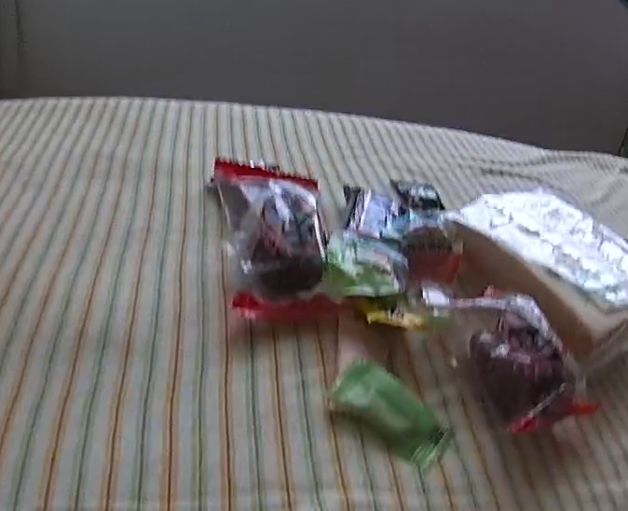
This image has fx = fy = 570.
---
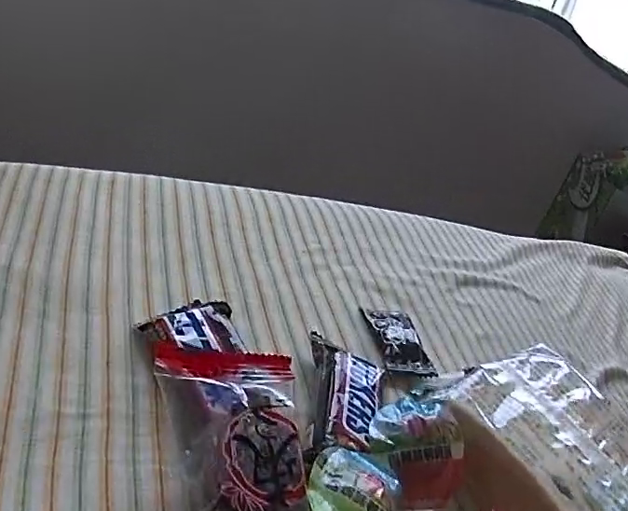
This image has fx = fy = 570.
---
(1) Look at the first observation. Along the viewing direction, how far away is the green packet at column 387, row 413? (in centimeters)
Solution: 19.4cm
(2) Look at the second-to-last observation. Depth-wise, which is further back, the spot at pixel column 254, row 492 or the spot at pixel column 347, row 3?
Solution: the spot at pixel column 347, row 3
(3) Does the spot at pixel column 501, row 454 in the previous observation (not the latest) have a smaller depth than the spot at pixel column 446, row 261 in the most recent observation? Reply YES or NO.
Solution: YES
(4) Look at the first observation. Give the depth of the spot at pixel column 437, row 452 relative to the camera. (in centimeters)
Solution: 19.1cm
